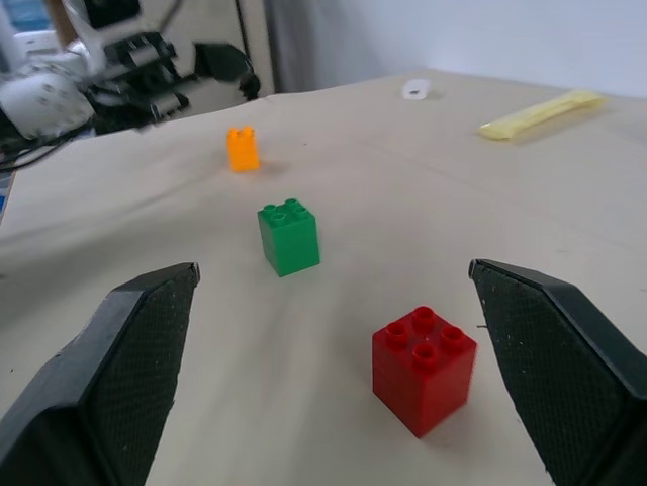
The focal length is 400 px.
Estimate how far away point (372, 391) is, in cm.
18.7
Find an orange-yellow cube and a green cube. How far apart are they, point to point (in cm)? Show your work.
Orange-yellow cube: at (242, 148), depth: about 43.5 cm
Green cube: at (289, 236), depth: about 26.1 cm
Difference in the image plane: about 11.7 cm
Depth difference = 43.5 - 26.1 = 17.4 cm
Distance = sqrt(difference in the image plane^2 + depth difference^2) = sqrt(11.7^2 + 17.4^2) = 21.0 cm
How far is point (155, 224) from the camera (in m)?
0.36
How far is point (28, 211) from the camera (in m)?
0.41
